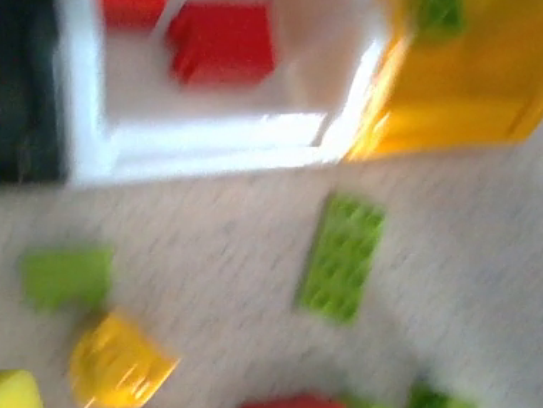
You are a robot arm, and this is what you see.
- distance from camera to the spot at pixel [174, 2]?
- 26.8cm or so.
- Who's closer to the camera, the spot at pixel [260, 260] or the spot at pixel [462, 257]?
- The spot at pixel [260, 260] is nearer the lens.
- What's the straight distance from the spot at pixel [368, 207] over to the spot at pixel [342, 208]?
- Somewhere around 1.5cm.
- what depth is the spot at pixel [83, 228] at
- 24.5cm or so.
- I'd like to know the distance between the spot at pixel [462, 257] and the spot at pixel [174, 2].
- 21.0cm
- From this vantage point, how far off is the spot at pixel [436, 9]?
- Somewhere near 30.2cm.
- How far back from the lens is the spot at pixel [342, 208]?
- 28.1cm from the camera.
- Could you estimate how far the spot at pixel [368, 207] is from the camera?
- That's 28.6cm.
